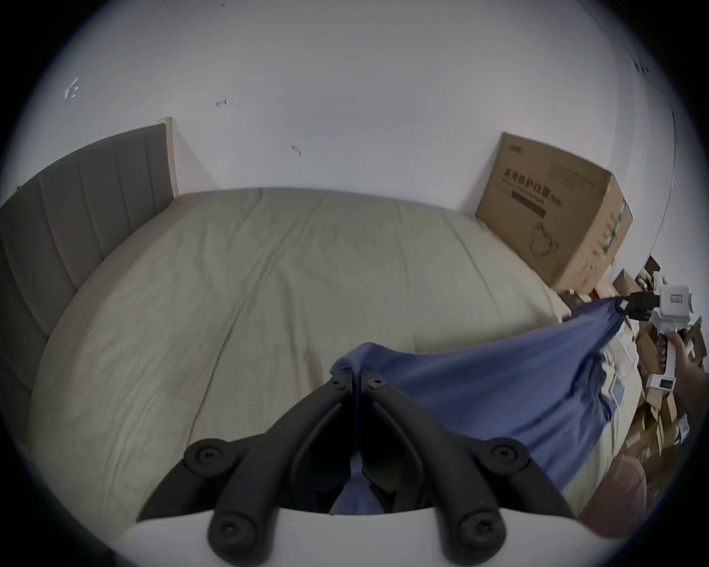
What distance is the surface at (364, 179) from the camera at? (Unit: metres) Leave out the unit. 0.835
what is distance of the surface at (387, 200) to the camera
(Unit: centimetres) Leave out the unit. 82.9
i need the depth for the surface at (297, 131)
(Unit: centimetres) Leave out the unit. 66.3
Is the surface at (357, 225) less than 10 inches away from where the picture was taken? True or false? false
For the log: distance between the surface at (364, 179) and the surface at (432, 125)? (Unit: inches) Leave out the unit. 15.5
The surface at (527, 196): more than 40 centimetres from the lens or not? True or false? true
